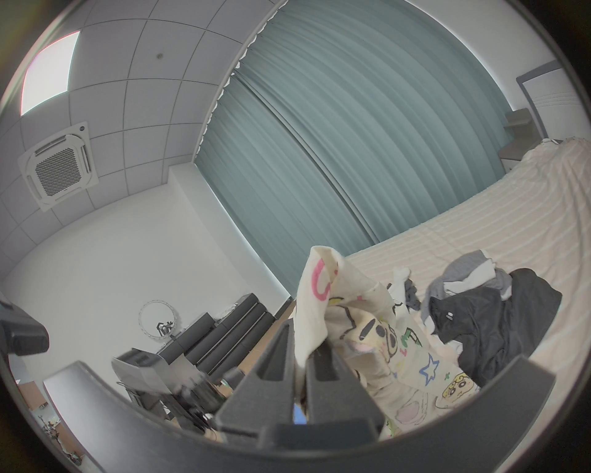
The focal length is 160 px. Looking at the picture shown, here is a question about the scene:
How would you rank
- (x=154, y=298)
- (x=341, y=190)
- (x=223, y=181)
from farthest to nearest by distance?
1. (x=223, y=181)
2. (x=154, y=298)
3. (x=341, y=190)

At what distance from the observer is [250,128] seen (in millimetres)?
1566

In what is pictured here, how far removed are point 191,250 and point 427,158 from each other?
9.629 feet

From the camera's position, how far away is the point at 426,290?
44.9 cm

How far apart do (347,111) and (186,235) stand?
257.7 cm

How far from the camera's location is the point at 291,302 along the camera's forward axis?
2448 millimetres

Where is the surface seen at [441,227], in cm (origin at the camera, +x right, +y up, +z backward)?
(85.8, 5.4, -72.6)

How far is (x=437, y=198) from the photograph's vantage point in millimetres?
982

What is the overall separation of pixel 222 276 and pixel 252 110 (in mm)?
2239

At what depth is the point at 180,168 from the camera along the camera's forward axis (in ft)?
7.085

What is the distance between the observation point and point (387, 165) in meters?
1.095

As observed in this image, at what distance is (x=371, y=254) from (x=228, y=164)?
2052 millimetres

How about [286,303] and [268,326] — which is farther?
[286,303]

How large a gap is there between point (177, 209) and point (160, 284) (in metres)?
1.222

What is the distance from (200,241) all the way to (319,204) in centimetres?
189.9

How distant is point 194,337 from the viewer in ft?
4.693

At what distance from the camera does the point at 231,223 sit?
7.820 feet

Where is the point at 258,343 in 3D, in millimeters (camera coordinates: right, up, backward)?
(-479, -1392, -1811)

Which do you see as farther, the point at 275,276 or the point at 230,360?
the point at 275,276

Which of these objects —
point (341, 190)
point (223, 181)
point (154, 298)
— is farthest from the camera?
point (223, 181)

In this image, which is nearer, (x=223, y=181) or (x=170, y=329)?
(x=170, y=329)

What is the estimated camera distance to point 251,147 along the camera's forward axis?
167.1 cm

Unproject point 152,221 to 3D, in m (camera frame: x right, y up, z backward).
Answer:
(-2.166, 0.223, -1.898)
